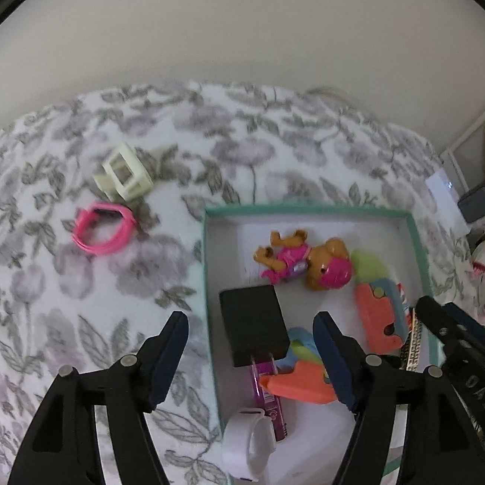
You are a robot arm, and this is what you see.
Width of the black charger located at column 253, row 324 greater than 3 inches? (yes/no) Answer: no
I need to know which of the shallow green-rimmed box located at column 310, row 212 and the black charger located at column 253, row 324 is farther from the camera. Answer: I think the shallow green-rimmed box.
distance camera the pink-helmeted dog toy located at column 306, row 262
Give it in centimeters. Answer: Approximately 18.0 centimeters.
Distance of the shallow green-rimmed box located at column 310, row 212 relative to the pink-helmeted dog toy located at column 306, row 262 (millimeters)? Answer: Looks like 52 millimeters.
